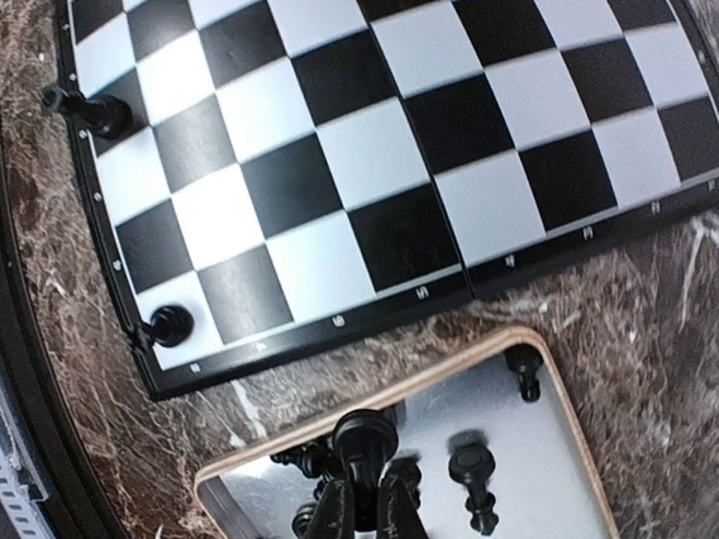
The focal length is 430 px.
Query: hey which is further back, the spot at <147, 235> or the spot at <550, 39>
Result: spot at <147, 235>
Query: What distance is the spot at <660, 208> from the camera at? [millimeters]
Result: 137
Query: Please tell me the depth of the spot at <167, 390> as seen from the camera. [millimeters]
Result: 167
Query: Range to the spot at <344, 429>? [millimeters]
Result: 108
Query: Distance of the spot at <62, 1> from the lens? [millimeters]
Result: 158
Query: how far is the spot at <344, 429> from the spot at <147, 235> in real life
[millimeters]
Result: 113
